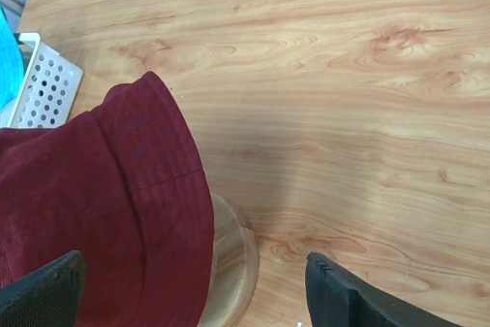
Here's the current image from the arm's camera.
finger-to-wooden stand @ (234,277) gap:
21.9 cm
the maroon hat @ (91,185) left-right relation to gripper:
Left
tool tip to the maroon hat along axis:
8.0 cm
